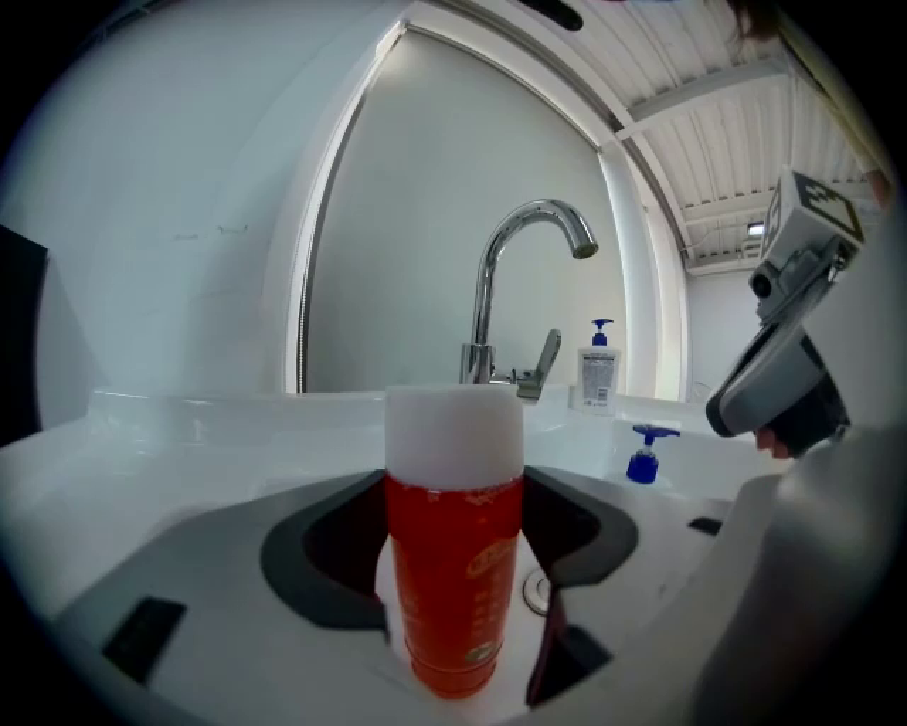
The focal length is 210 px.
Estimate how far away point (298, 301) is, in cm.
31.5
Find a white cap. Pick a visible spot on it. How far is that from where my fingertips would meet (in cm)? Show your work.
Where the fingertips would meet: pixel (468, 462), depth ≈ 11.0 cm
White cap: pixel (455, 434), depth ≈ 6.4 cm
Forward = object depth - fingertip depth = 6.4 - 11.0 = -4.6 cm
Right of the fingertips ≈ -0.8 cm
Down from the fingertips ≈ -3.2 cm
Total distance = √(forward² + right² + down²) = √((-4.6)² + (-0.8)² + (-3.2)²) = 5.7 cm
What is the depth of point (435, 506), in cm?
6.4
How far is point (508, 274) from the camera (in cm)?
55.8
